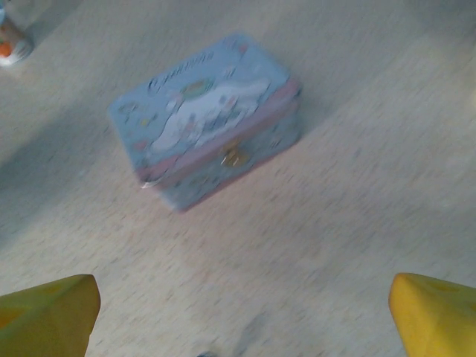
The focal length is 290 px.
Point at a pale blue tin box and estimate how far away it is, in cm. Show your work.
Pixel: (205, 120)
Edge pixels: (132, 165), (288, 73)
Size in pixels = √((288 - 132)² + (165 - 73)²) = 181 px
Physical size ≈ 17.3 cm
Distance from the camera = focal length · physical size / size in pixels = 290 · 17.3 / 181 = 27.7 cm
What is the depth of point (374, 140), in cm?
31.3
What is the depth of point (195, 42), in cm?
45.4
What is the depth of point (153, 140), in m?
0.277
